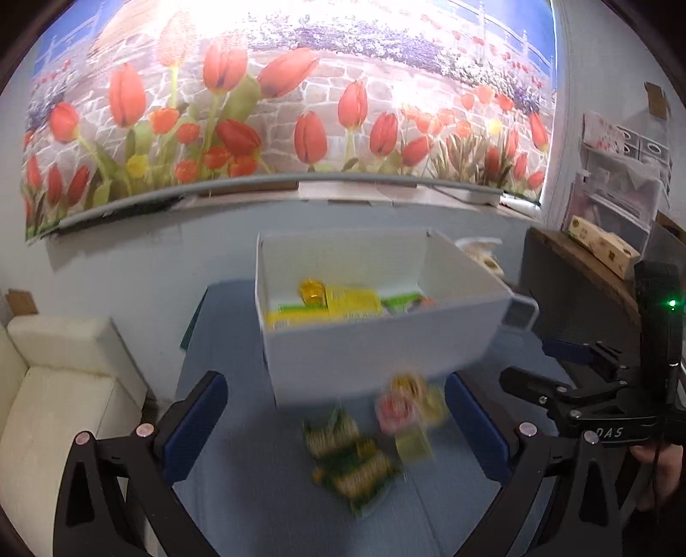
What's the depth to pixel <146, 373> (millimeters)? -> 678
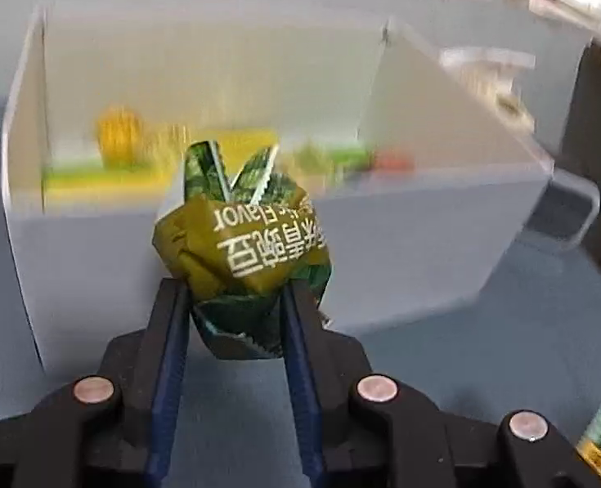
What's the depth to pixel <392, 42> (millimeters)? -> 398
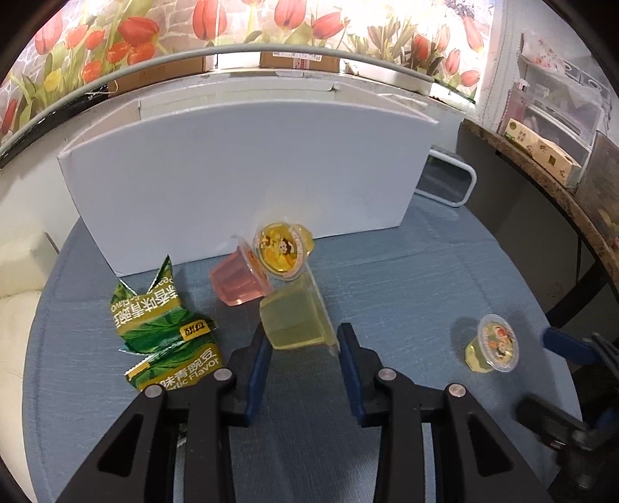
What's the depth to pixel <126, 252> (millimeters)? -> 148
